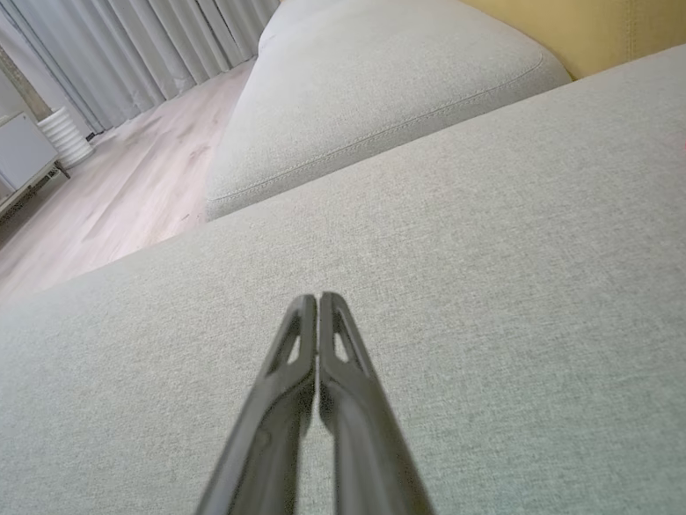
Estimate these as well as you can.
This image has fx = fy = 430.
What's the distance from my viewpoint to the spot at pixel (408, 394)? 0.217 meters, roughly.
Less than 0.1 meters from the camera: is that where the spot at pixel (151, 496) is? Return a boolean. false
